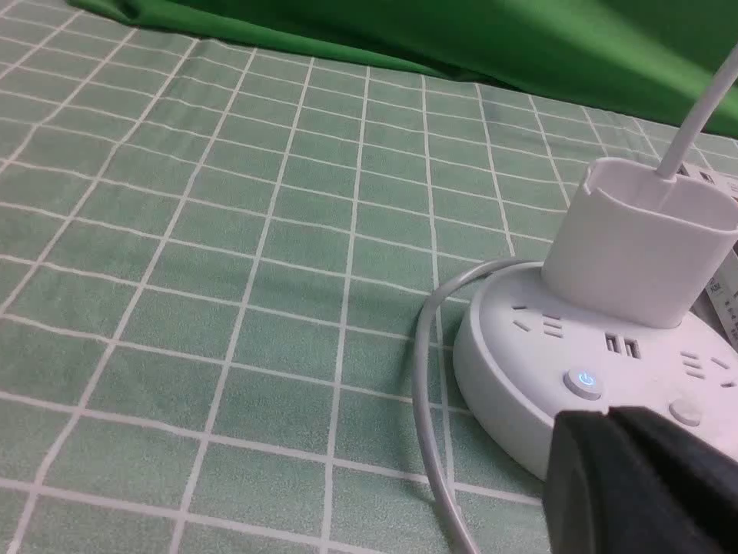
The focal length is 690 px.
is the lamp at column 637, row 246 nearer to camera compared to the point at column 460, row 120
yes
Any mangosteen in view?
no
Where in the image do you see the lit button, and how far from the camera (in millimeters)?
column 583, row 381, 286 mm
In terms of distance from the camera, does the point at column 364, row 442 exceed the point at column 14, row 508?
yes
